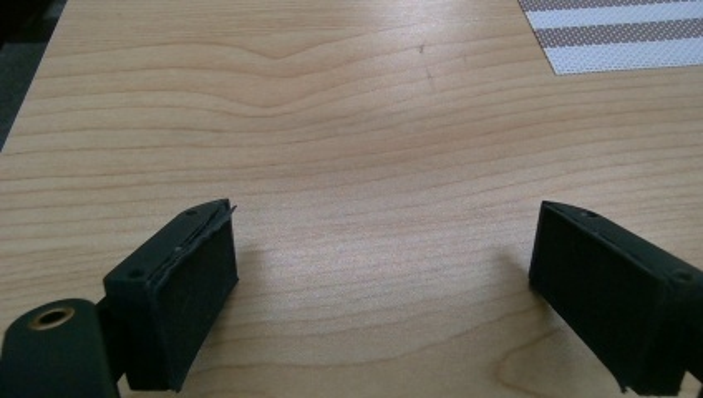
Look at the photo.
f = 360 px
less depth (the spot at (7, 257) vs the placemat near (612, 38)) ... the spot at (7, 257)
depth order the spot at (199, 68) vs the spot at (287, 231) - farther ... the spot at (199, 68)
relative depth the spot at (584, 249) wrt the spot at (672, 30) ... -7.3cm
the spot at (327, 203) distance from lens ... 11.2cm
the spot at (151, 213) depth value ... 11.0cm
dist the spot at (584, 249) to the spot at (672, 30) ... 13.6cm
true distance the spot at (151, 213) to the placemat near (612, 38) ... 18.4cm
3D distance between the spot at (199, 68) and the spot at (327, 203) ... 7.7cm
